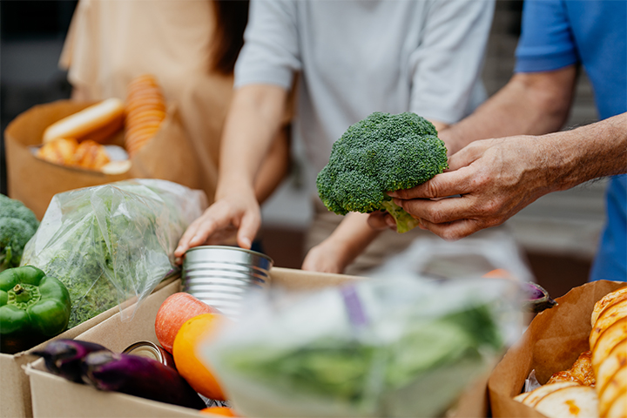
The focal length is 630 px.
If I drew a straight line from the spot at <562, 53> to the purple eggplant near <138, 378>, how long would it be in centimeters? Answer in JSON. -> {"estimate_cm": 80.2}
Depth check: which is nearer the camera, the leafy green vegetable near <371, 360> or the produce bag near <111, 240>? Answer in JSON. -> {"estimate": "leafy green vegetable"}
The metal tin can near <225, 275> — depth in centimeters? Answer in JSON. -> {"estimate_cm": 72.8}
